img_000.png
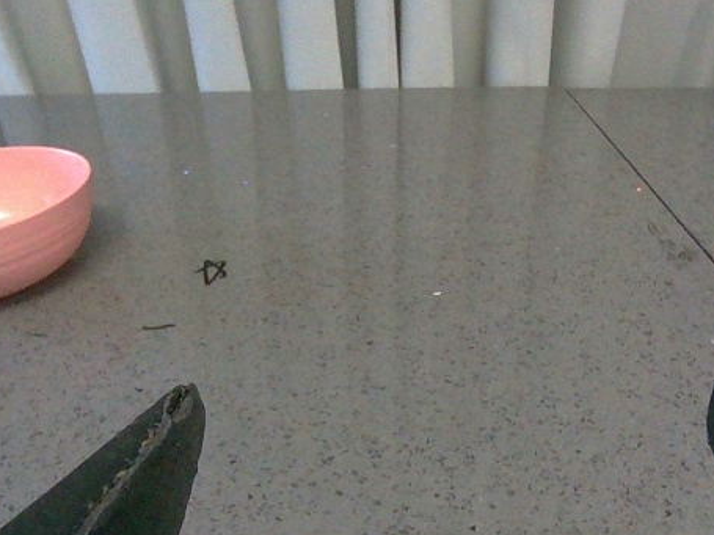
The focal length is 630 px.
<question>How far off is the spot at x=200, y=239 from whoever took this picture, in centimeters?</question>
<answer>about 41.3 cm</answer>
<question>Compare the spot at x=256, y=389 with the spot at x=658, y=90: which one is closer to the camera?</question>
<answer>the spot at x=256, y=389</answer>
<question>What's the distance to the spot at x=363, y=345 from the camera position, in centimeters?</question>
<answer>about 30.8 cm</answer>
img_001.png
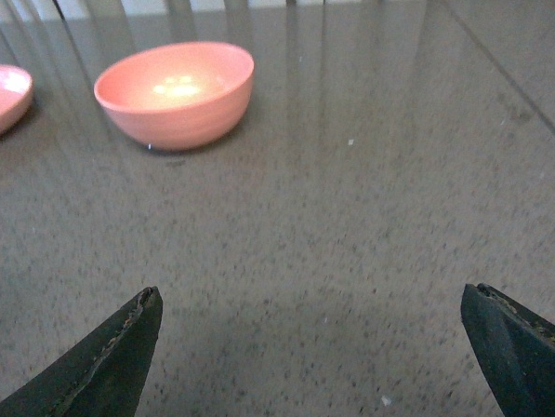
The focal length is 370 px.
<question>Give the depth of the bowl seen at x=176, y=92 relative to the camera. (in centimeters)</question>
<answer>about 37.2 cm</answer>
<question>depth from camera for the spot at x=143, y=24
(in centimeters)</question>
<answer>about 61.8 cm</answer>
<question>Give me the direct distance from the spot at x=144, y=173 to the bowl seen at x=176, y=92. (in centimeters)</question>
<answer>about 11.3 cm</answer>
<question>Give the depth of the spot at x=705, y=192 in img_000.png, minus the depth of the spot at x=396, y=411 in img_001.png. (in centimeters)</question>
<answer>28.6 cm</answer>
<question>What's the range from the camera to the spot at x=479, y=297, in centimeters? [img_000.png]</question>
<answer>about 34.0 cm</answer>
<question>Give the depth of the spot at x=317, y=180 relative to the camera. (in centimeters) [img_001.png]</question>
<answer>about 28.1 cm</answer>
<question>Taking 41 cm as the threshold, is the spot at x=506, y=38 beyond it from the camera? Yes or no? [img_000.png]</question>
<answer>yes</answer>
